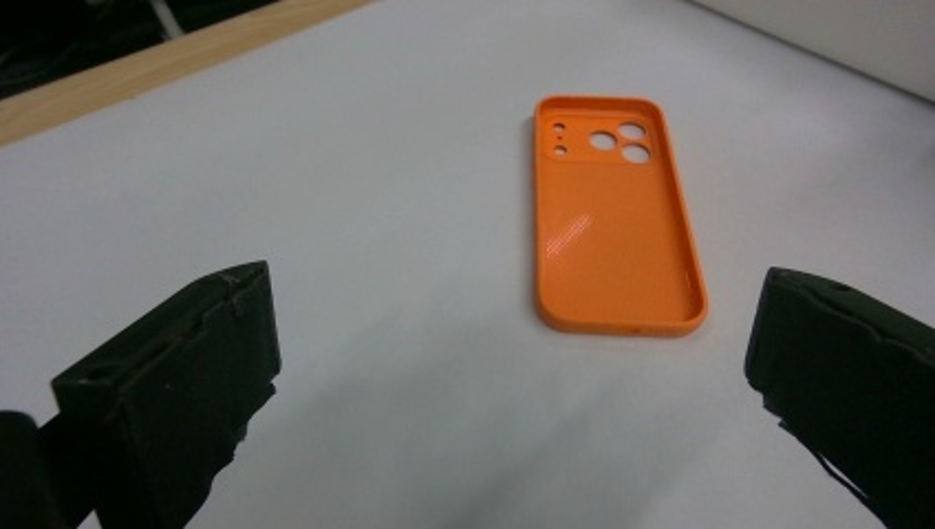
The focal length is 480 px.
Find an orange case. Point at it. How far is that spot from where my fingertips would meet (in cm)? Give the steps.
Where the fingertips would meet: pixel (510, 273), depth: about 11.2 cm
Orange case: pixel (618, 270), depth: about 23.0 cm
Forward = object depth - fingertip depth = 23.0 - 11.2 = 11.8 cm
Right of the fingertips: about 6.2 cm
Down from the fingertips: about 0.0 cm
Straight-line distance = sqrt(forward^2 + right^2 + down^2) = sqrt(11.8^2 + 6.2^2 + 0.0^2) = 13.3 cm
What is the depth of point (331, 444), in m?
0.187
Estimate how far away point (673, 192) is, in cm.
25.5
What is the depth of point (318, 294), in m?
0.226
